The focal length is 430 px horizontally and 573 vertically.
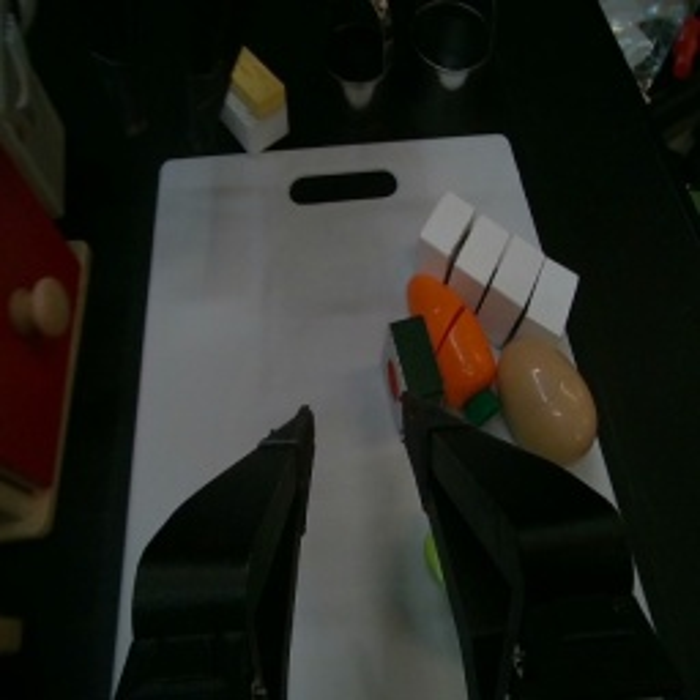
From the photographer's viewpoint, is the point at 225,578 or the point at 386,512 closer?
the point at 225,578

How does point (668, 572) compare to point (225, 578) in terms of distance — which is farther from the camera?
point (668, 572)

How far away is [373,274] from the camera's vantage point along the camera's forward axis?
0.280 m

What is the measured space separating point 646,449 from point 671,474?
16 mm

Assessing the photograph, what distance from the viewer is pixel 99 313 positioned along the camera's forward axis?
0.266 meters

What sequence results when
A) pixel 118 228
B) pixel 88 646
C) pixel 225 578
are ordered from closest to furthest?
pixel 225 578 → pixel 88 646 → pixel 118 228

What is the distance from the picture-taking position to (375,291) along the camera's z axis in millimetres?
276

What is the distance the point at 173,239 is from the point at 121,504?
0.130 meters

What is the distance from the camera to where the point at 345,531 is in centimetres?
22.6

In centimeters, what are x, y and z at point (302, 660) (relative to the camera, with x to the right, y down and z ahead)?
(-2.4, 11.1, 20.5)

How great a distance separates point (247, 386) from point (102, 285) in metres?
0.111

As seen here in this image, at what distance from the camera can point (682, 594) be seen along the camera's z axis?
223 mm

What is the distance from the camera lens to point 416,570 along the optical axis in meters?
0.222

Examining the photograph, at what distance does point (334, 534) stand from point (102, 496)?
126mm

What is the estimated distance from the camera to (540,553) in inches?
2.81

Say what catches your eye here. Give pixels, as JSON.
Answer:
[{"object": "tan egg", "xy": [550, 403]}, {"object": "sushi", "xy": [455, 324]}, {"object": "board", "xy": [274, 329]}]

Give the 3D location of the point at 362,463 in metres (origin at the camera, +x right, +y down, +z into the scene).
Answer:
(0.006, 0.046, 0.239)

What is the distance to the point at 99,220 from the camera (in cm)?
28.9
